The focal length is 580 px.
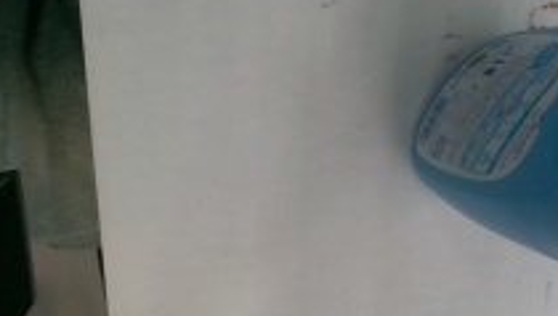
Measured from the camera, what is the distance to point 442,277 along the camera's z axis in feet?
1.026

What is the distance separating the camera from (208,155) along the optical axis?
29.6cm

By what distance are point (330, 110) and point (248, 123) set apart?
0.139 ft

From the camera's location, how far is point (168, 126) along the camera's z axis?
0.959 ft

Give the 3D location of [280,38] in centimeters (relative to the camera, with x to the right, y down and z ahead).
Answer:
(0.0, -6.0, 28.8)

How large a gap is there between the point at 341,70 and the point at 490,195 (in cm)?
11.5

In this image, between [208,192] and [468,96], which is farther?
[208,192]

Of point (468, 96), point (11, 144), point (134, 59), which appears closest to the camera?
point (468, 96)

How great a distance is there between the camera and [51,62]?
40.3 cm

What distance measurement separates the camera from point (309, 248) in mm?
306

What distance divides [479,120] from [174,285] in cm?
17.6

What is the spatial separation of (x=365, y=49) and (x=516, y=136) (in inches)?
4.52

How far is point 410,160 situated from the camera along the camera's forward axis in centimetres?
30.1

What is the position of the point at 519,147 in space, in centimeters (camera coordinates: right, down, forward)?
(7.7, -0.3, 18.8)

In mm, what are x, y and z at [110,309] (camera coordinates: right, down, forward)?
(-90, 81, 306)

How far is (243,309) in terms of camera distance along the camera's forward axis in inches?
12.20

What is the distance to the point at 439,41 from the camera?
293mm

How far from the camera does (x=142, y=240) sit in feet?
0.987

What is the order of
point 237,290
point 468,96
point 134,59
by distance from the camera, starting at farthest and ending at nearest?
point 237,290 > point 134,59 > point 468,96

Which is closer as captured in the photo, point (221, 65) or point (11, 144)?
point (221, 65)

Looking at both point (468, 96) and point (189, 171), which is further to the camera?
point (189, 171)

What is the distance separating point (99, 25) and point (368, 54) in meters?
0.134

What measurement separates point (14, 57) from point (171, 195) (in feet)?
0.583
